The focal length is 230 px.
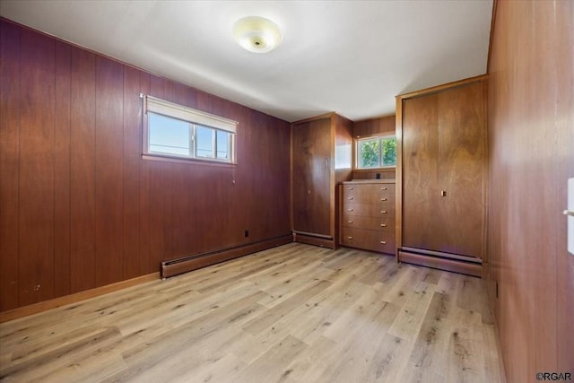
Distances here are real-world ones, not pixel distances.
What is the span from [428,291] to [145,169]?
3.17 metres

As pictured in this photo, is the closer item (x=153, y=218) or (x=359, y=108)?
(x=153, y=218)

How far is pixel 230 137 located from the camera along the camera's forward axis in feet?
11.2

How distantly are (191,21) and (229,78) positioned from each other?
0.93 meters

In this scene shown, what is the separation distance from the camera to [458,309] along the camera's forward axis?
1875 millimetres

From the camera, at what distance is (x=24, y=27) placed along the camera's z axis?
1790mm

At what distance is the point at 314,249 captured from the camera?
380cm

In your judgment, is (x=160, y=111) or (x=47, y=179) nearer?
(x=47, y=179)

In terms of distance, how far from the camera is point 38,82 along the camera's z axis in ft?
6.11

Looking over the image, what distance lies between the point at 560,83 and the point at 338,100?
10.1 ft

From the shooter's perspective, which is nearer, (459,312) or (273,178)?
(459,312)

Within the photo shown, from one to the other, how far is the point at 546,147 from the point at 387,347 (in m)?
1.40

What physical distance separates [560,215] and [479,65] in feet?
9.04

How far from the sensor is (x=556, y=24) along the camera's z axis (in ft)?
1.55

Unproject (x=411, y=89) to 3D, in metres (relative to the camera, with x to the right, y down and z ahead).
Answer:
(1.60, -1.32, 2.93)

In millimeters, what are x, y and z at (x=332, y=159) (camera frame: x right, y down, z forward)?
(770, -549, 3861)

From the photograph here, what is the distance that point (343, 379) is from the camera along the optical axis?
1191 millimetres

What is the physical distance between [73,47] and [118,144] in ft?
2.87

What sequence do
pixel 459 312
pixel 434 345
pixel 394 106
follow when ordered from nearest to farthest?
pixel 434 345
pixel 459 312
pixel 394 106

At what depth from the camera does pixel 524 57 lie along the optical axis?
0.77 metres

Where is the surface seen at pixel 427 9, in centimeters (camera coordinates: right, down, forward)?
(100, -130, 162)

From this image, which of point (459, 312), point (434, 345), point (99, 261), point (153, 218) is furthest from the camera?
point (153, 218)

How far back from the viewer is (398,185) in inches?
124
